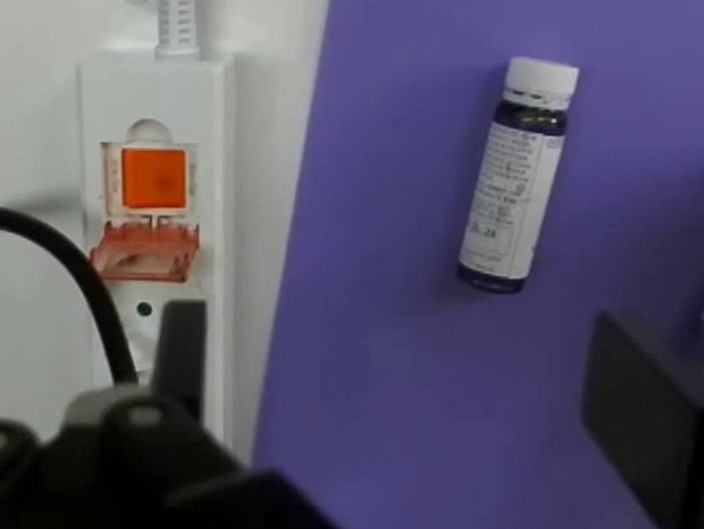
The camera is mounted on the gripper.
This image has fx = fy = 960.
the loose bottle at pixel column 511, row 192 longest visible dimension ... 7.8 cm.
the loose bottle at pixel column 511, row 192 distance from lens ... 31.9 cm.
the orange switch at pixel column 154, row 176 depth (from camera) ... 31.9 cm.
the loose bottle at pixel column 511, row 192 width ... 2.4 cm.
